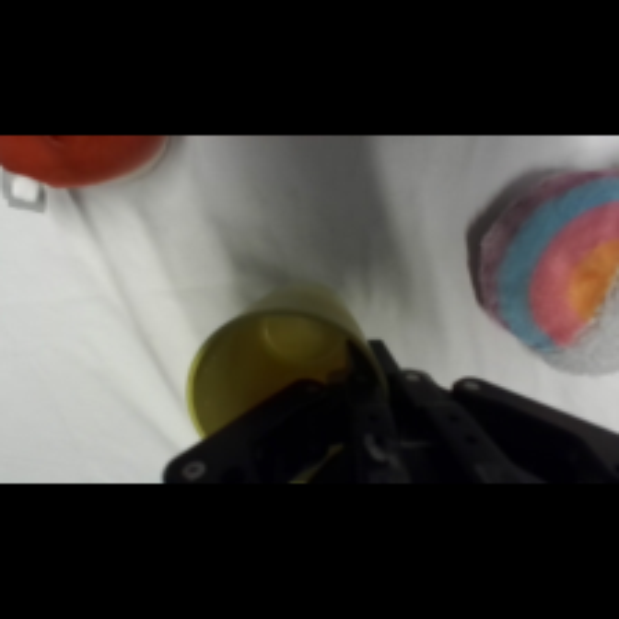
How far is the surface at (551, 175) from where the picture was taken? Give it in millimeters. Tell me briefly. I'd say 200 millimetres.
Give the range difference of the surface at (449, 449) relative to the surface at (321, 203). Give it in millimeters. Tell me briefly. My estimate is -129 millimetres.
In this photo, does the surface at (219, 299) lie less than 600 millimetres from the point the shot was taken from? yes
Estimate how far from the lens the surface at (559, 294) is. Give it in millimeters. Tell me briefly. The camera is 182 millimetres from the surface at (559, 294).
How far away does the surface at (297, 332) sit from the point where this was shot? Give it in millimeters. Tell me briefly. It's about 209 millimetres away.
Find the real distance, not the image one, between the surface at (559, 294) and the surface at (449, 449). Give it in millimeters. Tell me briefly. Roughly 149 millimetres in a straight line.
